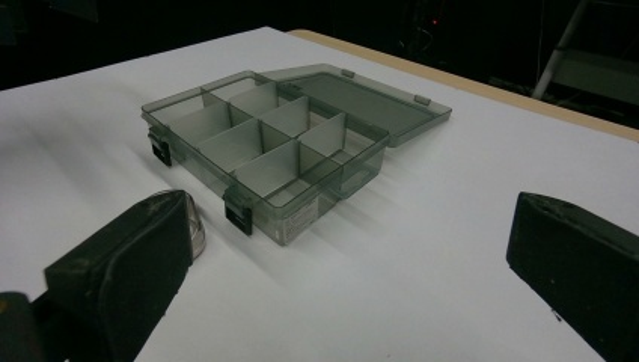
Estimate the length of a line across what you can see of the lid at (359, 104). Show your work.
True span ≈ 20.3 cm
Endpoints: (268, 72), (427, 128)
Span in the image = √((427 − 268)² + (128 − 72)²) = 169 px
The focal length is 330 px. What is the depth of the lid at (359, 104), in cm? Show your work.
Distance from the camera = focal length × true span / span in the image = 330 × 20.3 / 169 = 39.6 cm
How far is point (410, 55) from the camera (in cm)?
178.0
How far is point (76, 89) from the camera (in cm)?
42.0
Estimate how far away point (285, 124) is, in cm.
32.0
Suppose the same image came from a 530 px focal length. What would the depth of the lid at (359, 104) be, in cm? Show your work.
Distance from the camera = focal length × true span / span in the image = 530 × 20.3 / 169 = 63.7 cm
